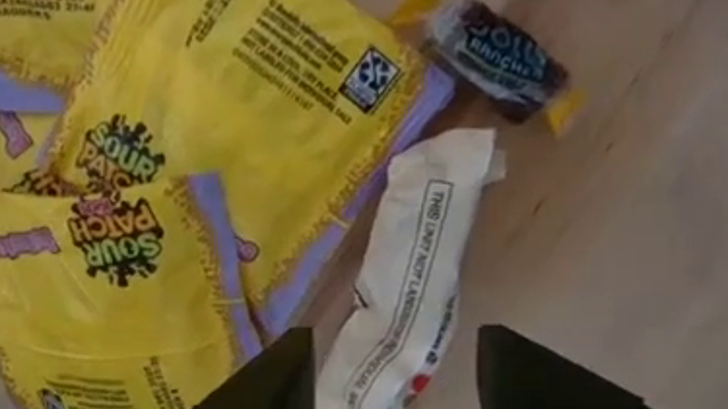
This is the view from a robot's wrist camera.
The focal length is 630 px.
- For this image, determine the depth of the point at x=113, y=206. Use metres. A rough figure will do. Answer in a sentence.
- Looking through the camera, the point at x=113, y=206 is about 0.14 metres away.
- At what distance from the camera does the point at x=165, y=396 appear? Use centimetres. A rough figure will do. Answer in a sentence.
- Measured from the camera, the point at x=165, y=396 is 16 centimetres away.
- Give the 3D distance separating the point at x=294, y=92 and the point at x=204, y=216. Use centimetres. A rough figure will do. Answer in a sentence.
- Taking depth into account, the point at x=294, y=92 and the point at x=204, y=216 are 4 centimetres apart.
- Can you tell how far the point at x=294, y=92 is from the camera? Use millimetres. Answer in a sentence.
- The point at x=294, y=92 sits 145 millimetres from the camera.
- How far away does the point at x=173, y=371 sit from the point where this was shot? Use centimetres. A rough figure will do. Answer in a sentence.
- Relative to the camera, the point at x=173, y=371 sits at a depth of 16 centimetres.
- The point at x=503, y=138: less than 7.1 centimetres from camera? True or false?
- false
